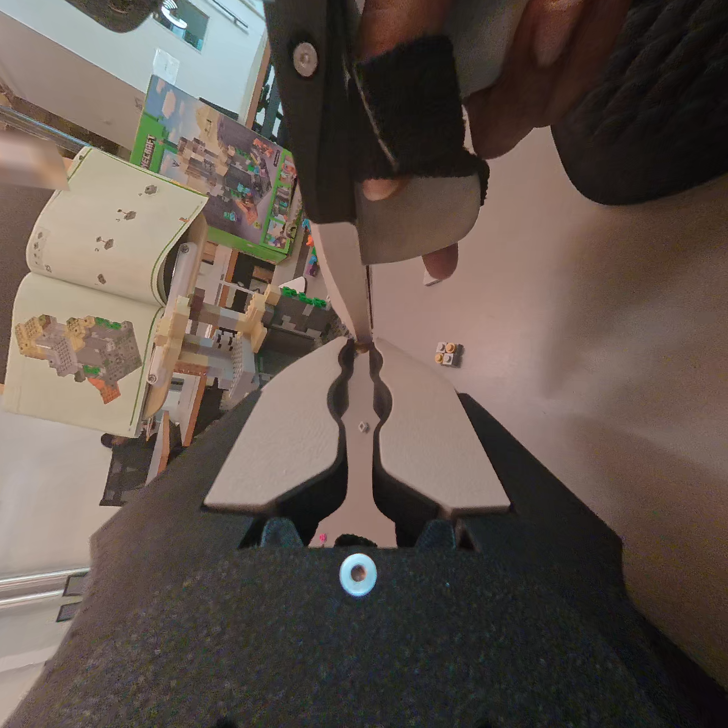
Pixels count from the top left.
How far does the point at (716, 456) lie from the point of view of this shot? [centimetres] No need to be exact.
11
the depth at the point at (118, 124)? [centimetres] No need to be exact.
411
Distance between the point at (40, 328) and the point at (661, 646) please
[centimetres] No need to be exact.
64
